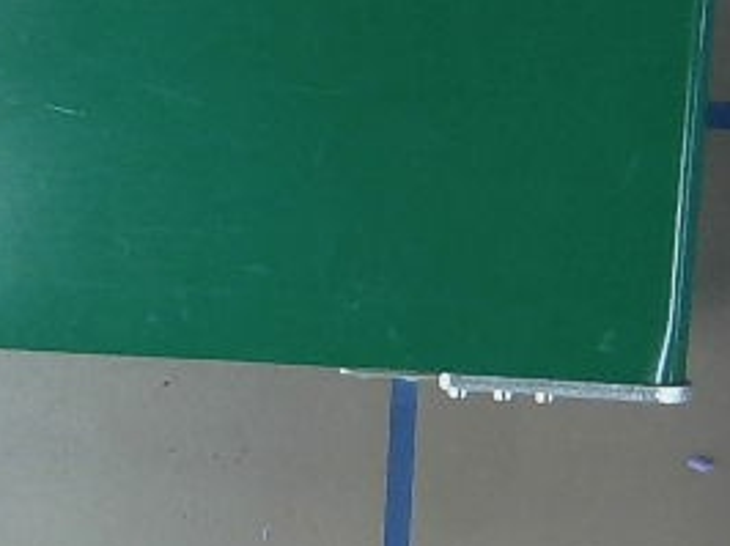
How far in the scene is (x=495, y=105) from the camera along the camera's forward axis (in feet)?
1.340

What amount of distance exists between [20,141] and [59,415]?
0.442ft

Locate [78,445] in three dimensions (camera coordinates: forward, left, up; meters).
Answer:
(0.502, 0.114, -0.069)

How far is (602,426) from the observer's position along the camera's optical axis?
49.9 centimetres

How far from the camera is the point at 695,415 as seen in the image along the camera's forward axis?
1.632ft

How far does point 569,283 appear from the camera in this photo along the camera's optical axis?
0.416 meters

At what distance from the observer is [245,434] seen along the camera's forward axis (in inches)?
19.69

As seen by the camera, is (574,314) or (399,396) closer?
(574,314)

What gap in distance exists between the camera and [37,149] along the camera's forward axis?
0.410m

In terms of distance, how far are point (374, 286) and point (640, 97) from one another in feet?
0.341

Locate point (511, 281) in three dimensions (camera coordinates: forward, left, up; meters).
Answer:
(0.416, -0.047, -0.003)

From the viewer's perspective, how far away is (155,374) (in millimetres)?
497

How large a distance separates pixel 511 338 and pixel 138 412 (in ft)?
0.535

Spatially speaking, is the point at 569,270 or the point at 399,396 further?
the point at 399,396

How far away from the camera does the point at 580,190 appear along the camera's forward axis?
0.412 metres

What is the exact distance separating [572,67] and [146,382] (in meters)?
0.207

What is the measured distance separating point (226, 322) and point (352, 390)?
0.309 feet

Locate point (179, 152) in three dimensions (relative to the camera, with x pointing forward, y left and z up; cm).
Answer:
(41.0, 6.0, 3.9)

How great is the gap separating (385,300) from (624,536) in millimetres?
160

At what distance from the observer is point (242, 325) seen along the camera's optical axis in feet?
1.370
